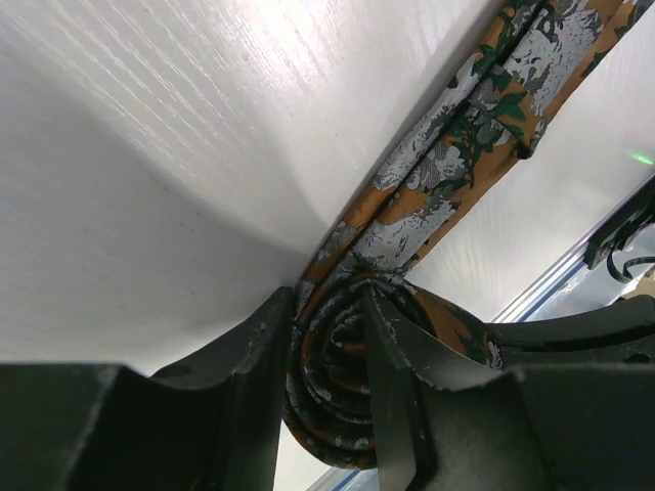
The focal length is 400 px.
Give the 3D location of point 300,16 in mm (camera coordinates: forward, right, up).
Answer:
(92, -6, 52)

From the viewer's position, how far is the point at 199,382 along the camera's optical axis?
0.066 meters

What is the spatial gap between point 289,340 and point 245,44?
0.099 metres

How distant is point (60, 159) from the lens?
8.2 cm

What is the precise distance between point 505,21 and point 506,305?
27.5 centimetres

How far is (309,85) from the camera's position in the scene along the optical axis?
10.4cm

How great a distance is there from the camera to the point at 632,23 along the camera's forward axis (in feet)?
0.502

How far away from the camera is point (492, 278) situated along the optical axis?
0.923ft

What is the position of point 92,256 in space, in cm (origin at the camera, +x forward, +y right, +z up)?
(9.9, -5.8, -0.3)

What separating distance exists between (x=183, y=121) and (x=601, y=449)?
92 mm

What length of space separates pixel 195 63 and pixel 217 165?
0.025 metres

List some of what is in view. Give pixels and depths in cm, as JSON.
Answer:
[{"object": "coil", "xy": [333, 380], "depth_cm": 15.1}, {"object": "unrolled length", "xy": [461, 134], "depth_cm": 13.8}]

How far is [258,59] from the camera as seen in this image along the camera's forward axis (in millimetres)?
92

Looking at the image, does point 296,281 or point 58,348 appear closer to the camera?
point 58,348

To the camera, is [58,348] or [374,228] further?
[374,228]

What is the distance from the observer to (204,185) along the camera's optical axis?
0.105m

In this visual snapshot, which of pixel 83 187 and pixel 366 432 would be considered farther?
pixel 366 432

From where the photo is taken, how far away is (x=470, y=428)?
0.160ft
